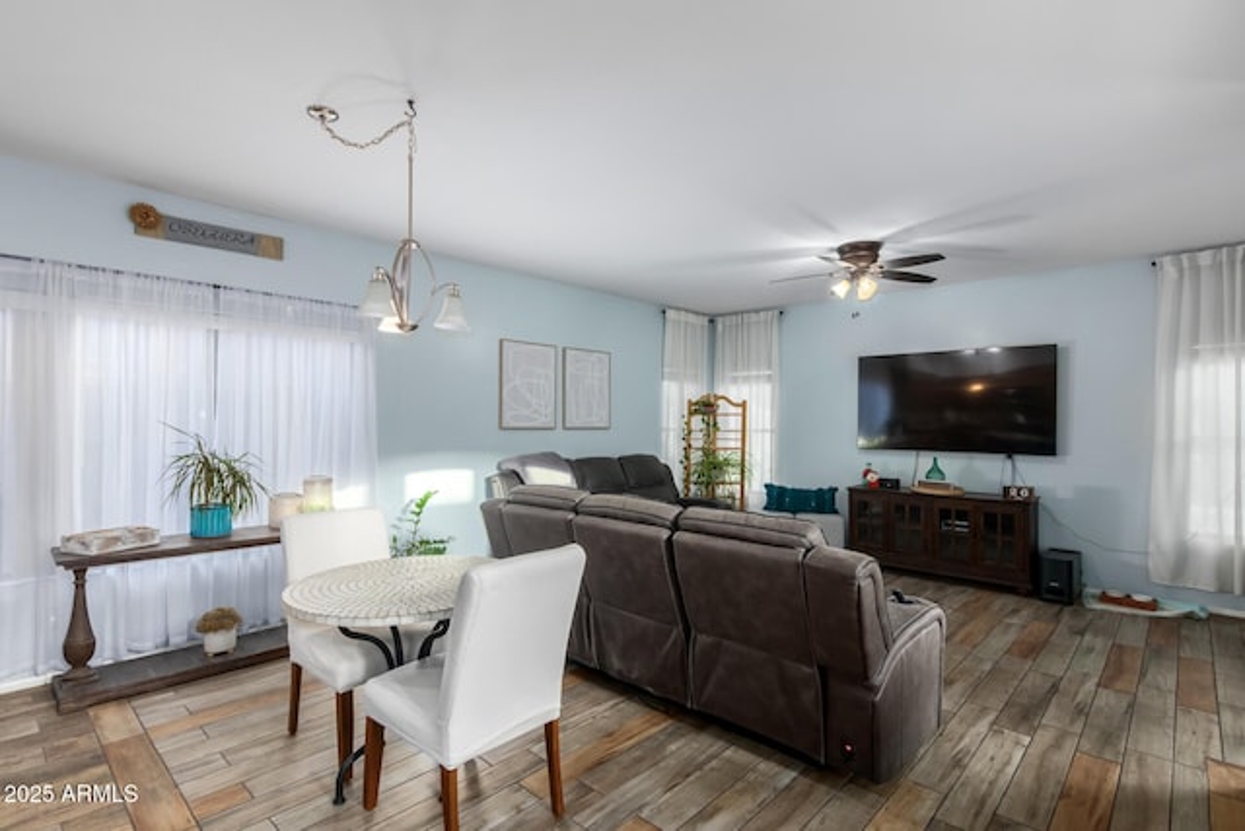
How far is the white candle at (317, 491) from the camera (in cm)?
366.4
